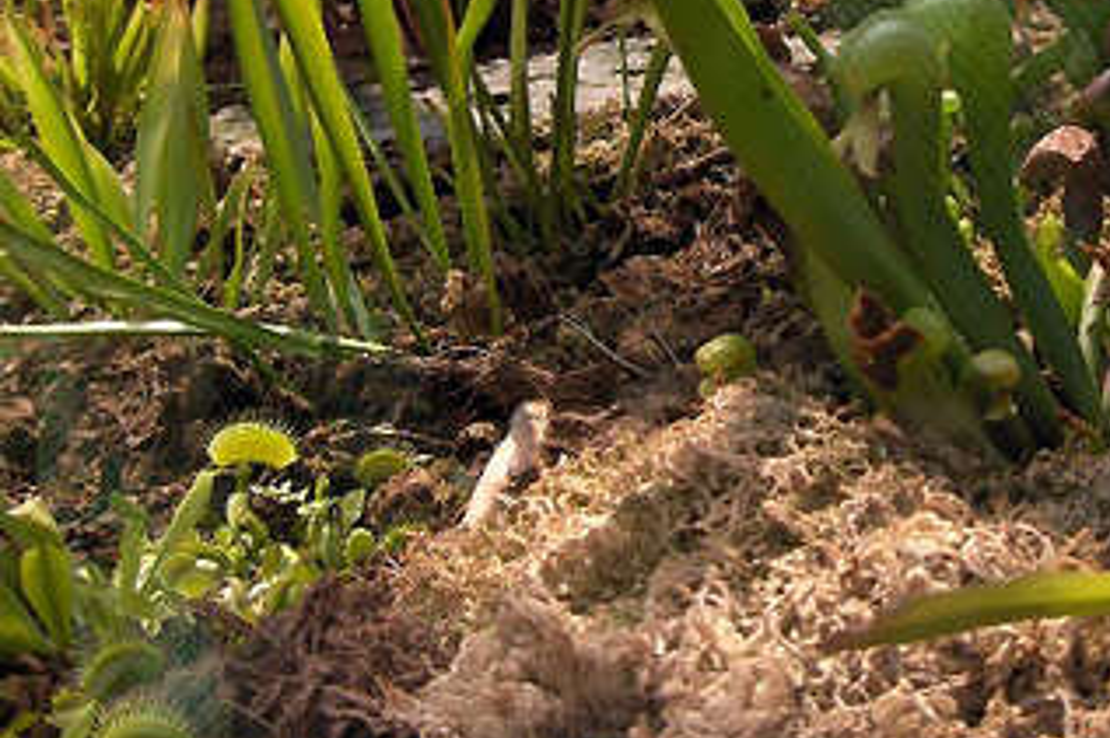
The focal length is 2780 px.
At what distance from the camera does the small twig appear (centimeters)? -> Around 68.1 centimeters.
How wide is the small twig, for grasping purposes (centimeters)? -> 1.0 centimeters, roughly.
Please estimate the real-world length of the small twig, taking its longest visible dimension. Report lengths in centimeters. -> around 3.6 centimeters
